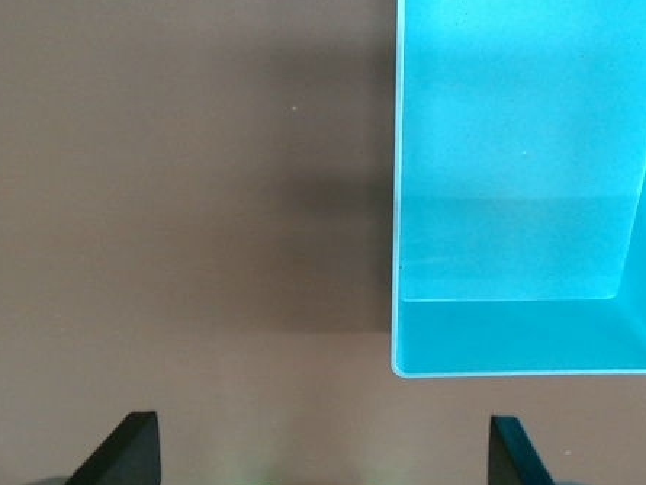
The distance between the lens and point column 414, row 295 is 21.5 in.
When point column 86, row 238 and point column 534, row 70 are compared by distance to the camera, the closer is point column 534, row 70.
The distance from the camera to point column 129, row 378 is 24.1 in.
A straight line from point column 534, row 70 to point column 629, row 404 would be 15.4 in long.
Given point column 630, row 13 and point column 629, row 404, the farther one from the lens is point column 629, row 404.
